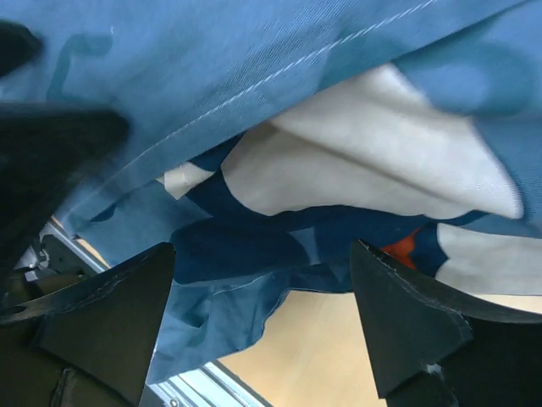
**Question:** How far does the camera sit from the point at (16,90), in inches? Just the number.
**Answer:** 5.7

**Question:** How far does the camera sit from the point at (65,144), in inches? Just the number.
**Answer:** 3.9

**Question:** I'd like to know the distance between the point at (16,90) and the point at (65,144). Report lengths in inches. Just the number.
**Answer:** 2.9

**Question:** Is the point at (182,262) or the point at (76,377) the nearer one?
**Answer:** point at (76,377)

**Question:** distance from camera to the point at (398,189), in inches? Just the number.
**Answer:** 4.7

**Question:** how far is it the point at (182,262) to the point at (398,189)
Report lengths in inches. Just the number.
**Answer:** 3.8

